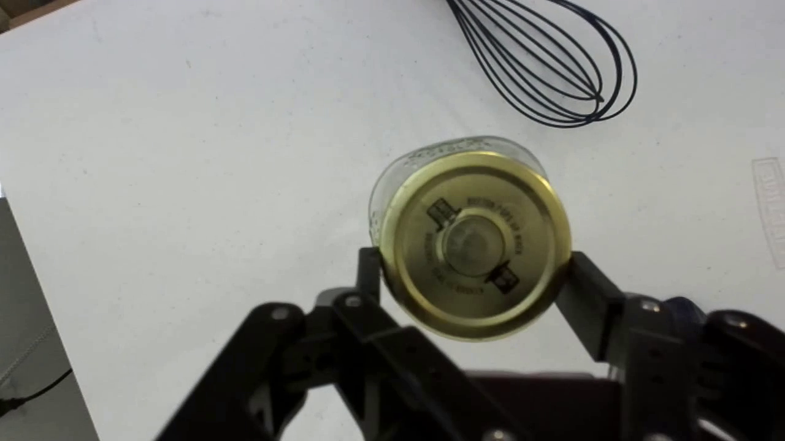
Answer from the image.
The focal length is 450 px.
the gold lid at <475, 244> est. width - 62 mm.
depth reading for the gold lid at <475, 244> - 148 mm.
